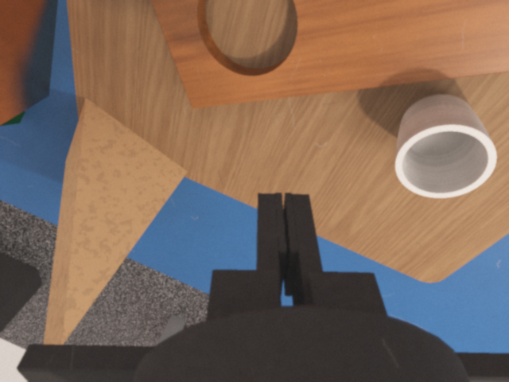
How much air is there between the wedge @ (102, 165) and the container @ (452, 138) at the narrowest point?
14.0 cm
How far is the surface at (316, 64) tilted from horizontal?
0°
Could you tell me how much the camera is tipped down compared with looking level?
46°
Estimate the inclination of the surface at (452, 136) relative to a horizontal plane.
0°
